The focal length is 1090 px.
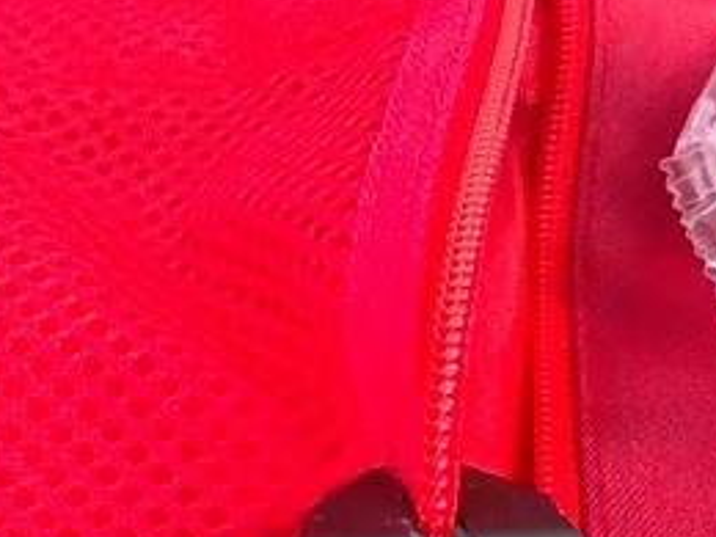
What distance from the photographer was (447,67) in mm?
138

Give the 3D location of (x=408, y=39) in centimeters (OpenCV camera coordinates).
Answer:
(0.7, -3.0, 14.9)

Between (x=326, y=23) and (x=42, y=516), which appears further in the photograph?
(x=326, y=23)

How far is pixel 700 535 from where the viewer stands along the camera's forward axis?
119 mm

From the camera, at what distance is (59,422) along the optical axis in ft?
0.38

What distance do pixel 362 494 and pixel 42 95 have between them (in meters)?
0.09

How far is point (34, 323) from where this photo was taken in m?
0.12

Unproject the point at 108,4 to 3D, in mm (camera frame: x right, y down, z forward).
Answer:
(-37, -39, 164)

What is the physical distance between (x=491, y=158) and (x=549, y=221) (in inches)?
0.85

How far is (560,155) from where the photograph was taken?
145 millimetres

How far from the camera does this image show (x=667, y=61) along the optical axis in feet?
0.52

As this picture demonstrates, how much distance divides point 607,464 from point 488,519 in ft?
0.16

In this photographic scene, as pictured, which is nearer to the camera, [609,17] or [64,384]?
[64,384]

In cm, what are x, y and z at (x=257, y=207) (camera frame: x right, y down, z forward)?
(-1.2, -0.7, 13.3)

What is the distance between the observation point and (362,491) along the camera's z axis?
3.48 inches

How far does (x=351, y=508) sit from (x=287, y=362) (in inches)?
1.37

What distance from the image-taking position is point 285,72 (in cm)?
15.2

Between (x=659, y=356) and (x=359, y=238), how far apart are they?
40 mm

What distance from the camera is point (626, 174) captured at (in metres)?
0.14

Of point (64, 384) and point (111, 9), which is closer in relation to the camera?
point (64, 384)

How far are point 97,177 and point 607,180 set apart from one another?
0.217ft
